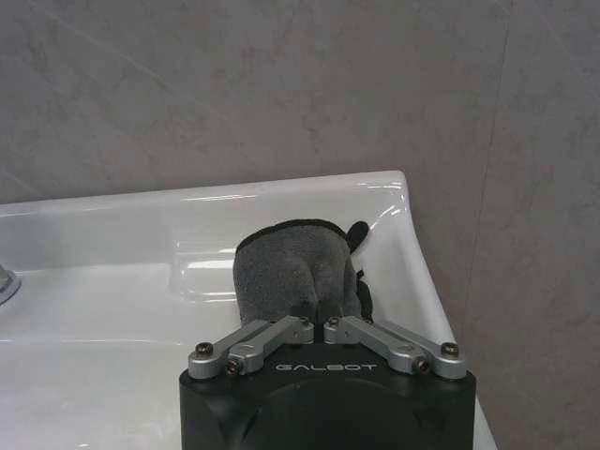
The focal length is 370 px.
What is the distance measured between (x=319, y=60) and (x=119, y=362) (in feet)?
0.96

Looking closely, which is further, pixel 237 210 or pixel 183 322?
pixel 237 210

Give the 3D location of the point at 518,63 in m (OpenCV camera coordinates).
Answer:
(0.180, -0.133, 0.293)

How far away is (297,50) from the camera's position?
0.966ft

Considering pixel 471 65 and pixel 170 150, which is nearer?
pixel 471 65

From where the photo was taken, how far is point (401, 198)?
31.1 centimetres

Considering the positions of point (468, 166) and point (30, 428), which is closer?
point (30, 428)

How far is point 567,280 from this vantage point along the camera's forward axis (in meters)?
0.40

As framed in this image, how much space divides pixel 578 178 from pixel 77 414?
0.47 metres

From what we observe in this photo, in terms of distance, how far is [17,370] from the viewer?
0.975 feet

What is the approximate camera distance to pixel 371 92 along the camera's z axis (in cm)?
31.0

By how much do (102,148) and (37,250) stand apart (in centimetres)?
13.0

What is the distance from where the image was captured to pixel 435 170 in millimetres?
344

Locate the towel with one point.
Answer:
(294,273)

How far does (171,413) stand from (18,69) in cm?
31.0

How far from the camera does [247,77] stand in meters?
0.31

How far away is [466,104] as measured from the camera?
0.31 metres

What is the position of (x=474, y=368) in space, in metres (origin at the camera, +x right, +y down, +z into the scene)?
(0.239, 0.188, 0.485)
